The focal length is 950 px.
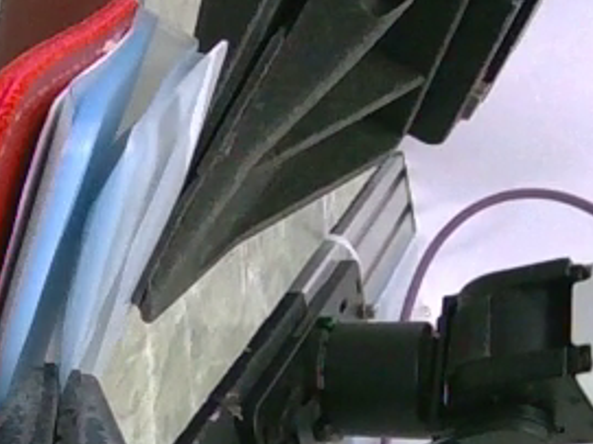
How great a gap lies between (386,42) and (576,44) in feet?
1.772

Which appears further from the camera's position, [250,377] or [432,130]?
[250,377]

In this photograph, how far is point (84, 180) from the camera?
5.00 inches

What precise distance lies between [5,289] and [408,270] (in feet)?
2.168

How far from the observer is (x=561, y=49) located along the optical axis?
0.721m

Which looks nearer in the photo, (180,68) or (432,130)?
(180,68)

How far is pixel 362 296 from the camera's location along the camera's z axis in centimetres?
62.5

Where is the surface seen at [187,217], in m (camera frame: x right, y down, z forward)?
(-0.023, -0.001, 0.192)

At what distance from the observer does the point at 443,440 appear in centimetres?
47.5

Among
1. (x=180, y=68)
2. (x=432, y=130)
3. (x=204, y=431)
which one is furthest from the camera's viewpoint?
(x=204, y=431)

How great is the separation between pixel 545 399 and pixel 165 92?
342mm

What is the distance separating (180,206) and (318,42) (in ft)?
0.136

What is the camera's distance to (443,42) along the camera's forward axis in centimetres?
20.8

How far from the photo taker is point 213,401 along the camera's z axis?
1.407 feet

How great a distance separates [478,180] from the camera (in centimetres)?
77.5

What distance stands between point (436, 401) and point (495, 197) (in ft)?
1.024

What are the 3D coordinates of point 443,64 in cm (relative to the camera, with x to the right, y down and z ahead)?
(3.1, -3.4, 22.1)

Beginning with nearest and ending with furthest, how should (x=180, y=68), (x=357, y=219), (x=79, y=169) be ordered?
(x=79, y=169) → (x=180, y=68) → (x=357, y=219)

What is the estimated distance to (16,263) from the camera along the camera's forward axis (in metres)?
0.120

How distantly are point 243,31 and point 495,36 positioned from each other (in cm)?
5.6

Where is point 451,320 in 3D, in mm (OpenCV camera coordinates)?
(77, 52, 511)

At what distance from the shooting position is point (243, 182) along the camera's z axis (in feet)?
0.645
